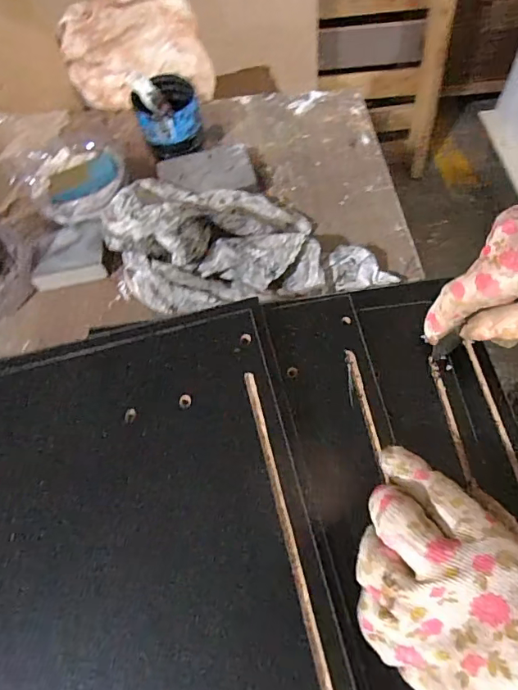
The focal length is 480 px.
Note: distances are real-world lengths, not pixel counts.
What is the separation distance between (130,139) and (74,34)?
0.411ft

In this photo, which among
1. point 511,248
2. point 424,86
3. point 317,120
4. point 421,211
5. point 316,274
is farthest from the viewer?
point 421,211

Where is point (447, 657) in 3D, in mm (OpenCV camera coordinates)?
(77, 124, 216)

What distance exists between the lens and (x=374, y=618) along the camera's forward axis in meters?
0.234

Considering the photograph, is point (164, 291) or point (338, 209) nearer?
point (164, 291)

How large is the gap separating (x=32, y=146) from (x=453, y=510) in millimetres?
558

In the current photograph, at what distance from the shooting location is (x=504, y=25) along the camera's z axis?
148.9 centimetres

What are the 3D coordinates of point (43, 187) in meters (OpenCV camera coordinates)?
(-0.224, -0.167, 0.486)

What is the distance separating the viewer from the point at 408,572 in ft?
0.738

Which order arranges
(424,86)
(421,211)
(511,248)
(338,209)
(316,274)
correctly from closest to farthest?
(511,248) → (316,274) → (338,209) → (424,86) → (421,211)

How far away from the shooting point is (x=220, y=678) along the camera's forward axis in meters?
0.744

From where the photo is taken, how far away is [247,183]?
0.482 metres

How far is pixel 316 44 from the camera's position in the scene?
1280 mm

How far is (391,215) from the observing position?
482 millimetres

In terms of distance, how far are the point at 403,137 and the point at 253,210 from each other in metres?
1.359

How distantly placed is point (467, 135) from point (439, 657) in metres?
1.794

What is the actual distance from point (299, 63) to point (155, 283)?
3.895 feet

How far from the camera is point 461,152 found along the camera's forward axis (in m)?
1.612

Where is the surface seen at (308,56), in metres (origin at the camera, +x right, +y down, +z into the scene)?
(0.145, -0.848, 1.298)

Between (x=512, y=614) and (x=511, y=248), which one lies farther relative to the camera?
(x=511, y=248)

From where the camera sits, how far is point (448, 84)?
5.499 ft

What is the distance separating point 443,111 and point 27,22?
1.716m
